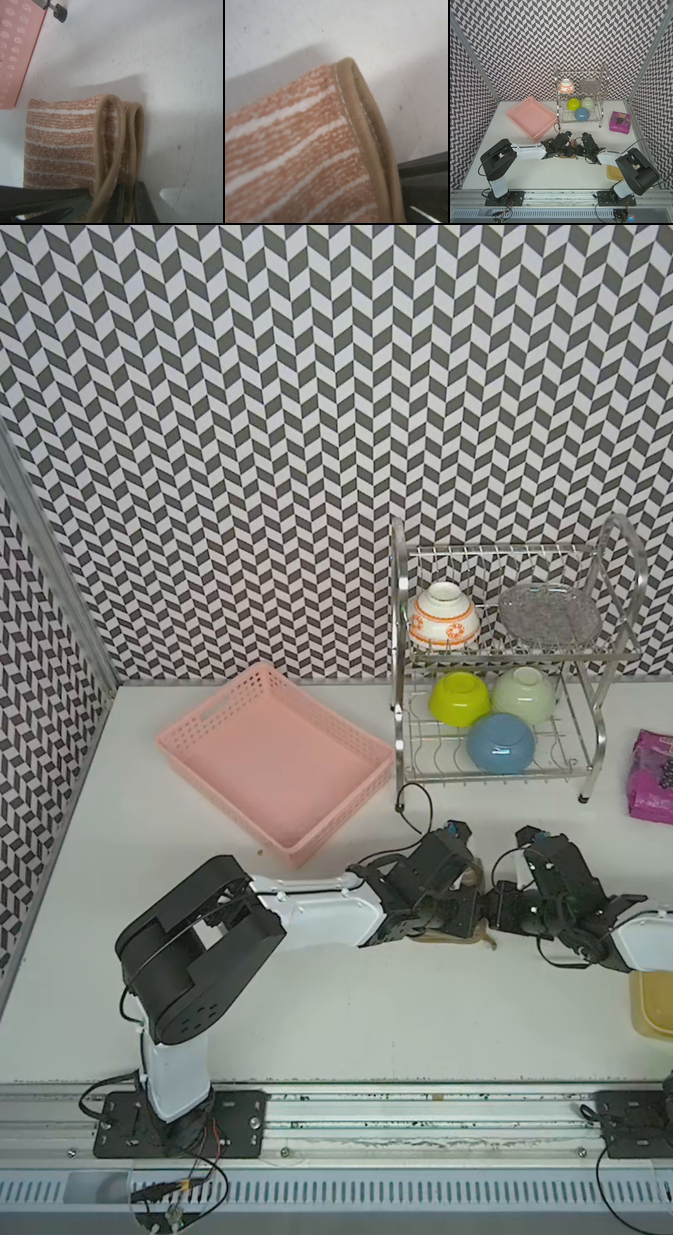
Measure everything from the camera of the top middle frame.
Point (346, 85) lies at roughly 0.101m from the camera.
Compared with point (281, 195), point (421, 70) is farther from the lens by 0.047m.
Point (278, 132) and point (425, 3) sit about 0.135m from each other.
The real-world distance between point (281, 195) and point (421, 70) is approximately 0.112m.
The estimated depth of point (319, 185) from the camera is 0.099m.
